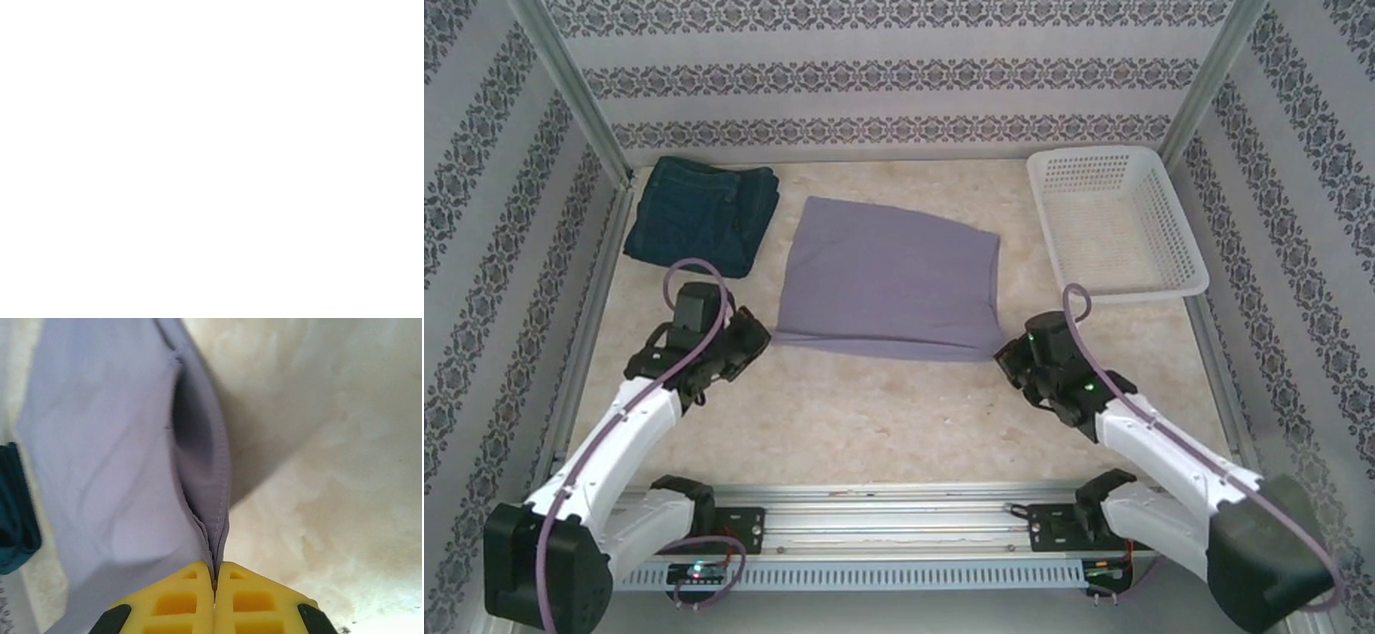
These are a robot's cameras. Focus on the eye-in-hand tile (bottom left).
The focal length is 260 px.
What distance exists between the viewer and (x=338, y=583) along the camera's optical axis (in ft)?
0.441

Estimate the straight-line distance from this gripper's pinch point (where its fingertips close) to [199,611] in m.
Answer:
0.033

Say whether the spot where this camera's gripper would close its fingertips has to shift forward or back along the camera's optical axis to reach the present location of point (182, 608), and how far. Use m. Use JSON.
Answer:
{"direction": "back", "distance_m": 0.021}

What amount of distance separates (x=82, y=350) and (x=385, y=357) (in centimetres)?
28.7

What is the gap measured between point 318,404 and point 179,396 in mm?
101

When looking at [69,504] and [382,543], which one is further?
[69,504]

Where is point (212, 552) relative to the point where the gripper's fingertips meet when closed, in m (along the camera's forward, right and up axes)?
(0.008, 0.000, 0.007)

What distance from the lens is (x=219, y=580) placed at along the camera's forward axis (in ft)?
0.251

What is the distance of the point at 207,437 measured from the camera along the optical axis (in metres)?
0.175

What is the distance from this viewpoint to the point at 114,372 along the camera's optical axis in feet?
0.795

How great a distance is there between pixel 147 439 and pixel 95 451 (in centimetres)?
10.1

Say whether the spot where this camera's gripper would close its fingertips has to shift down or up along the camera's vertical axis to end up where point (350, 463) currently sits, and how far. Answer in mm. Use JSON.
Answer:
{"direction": "up", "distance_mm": 43}

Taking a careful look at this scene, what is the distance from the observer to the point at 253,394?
15.4cm

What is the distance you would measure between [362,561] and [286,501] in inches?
1.87

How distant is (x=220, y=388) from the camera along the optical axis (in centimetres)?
16.9

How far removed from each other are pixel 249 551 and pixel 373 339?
13.1cm

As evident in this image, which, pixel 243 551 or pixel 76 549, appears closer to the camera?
pixel 243 551

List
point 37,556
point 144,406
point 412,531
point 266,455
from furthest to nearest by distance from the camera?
point 37,556 > point 144,406 > point 266,455 > point 412,531

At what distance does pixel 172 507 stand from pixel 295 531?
4.05 inches

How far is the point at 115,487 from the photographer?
26.9cm

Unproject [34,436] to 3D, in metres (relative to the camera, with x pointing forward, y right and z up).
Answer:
(0.425, -0.292, 0.070)

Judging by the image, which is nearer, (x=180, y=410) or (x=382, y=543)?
(x=382, y=543)

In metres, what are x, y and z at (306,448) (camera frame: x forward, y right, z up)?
(0.137, 0.050, 0.016)

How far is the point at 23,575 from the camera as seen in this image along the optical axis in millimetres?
650

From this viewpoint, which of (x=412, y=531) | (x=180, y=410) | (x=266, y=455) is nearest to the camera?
(x=412, y=531)

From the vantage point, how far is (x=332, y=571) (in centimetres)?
13.6

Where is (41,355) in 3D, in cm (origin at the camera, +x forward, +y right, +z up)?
(36.1, -23.9, 17.4)
